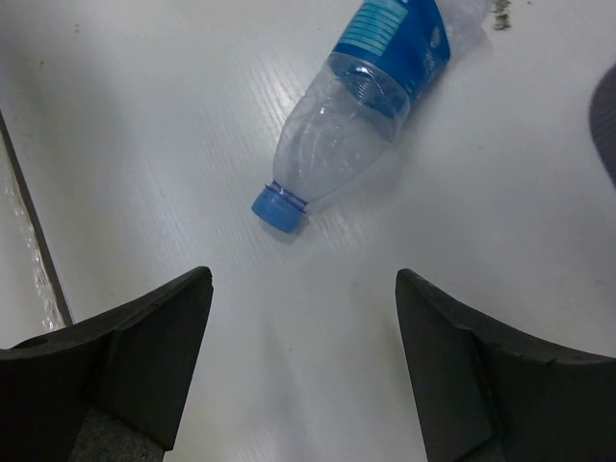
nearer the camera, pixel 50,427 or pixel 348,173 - Pixel 50,427.
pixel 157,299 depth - 0.106 m.
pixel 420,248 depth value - 0.259 m.
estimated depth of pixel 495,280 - 0.251 m.
